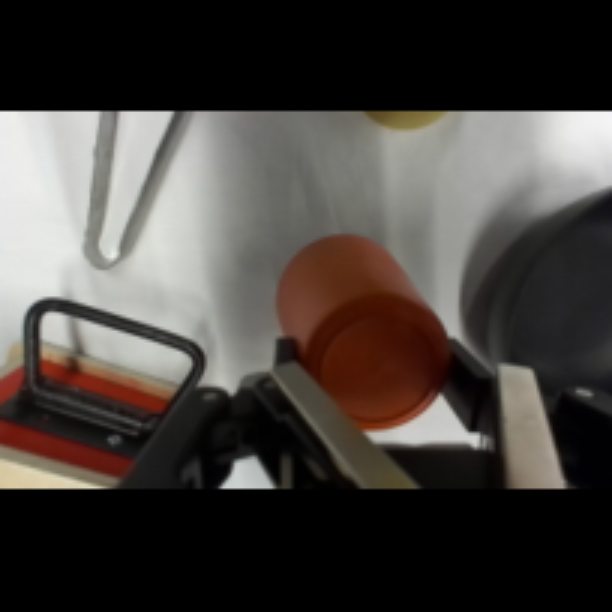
The distance between the lens and the surface at <133, 304> is 252 millimeters.
Measured from the camera, the surface at <151, 235> is 240 millimeters away.
Between the surface at <460, 139> and the surface at <310, 397>, the one closer to the camera is the surface at <310, 397>.
